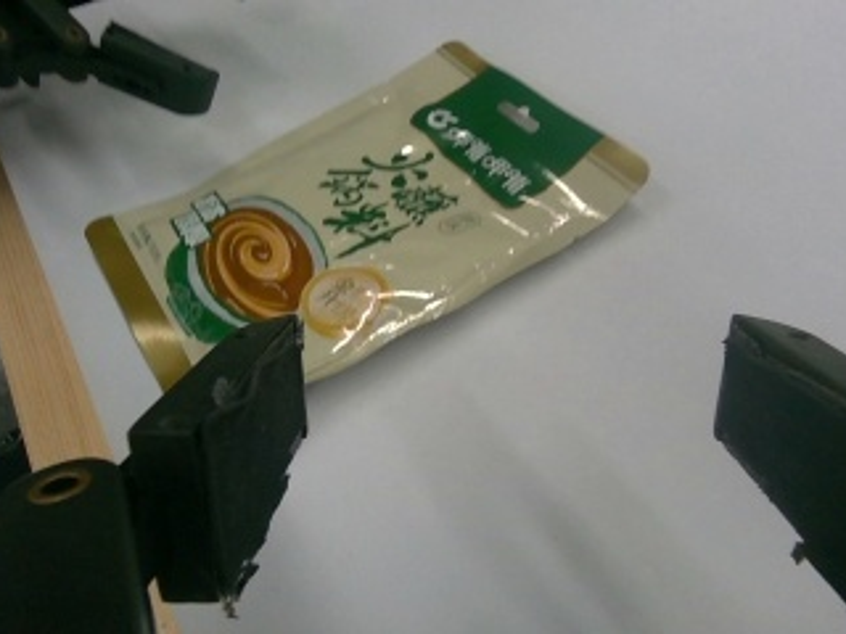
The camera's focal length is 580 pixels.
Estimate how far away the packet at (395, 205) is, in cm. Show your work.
True size: about 18.3 cm
Opposite edges: (134, 337), (571, 117)
Size in pixels = sqrt((571 - 134)^2 + (337 - 117)^2) = 489 px
Distance = focal length * true size / size in pixels = 580 * 18.3 / 489 = 21.7 cm
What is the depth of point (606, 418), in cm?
17.8
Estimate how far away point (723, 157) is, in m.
0.232
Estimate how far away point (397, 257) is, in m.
0.203
